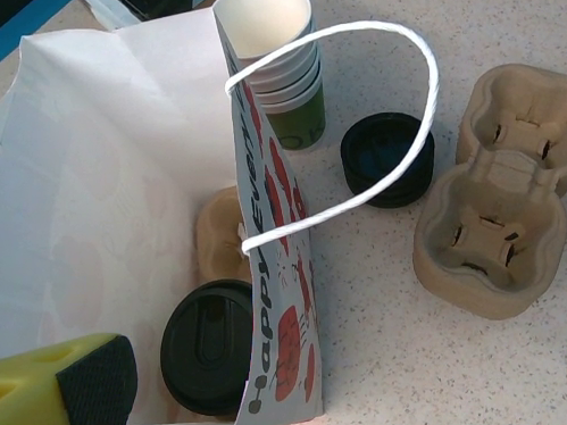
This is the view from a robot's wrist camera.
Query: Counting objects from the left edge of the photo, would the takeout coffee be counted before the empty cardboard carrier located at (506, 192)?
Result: yes
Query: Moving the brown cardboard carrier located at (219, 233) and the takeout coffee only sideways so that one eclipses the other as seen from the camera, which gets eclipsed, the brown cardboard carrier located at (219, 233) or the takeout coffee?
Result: the brown cardboard carrier
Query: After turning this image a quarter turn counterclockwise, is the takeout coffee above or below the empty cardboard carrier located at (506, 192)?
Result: below
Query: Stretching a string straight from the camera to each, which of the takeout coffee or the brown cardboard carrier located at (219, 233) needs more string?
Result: the brown cardboard carrier
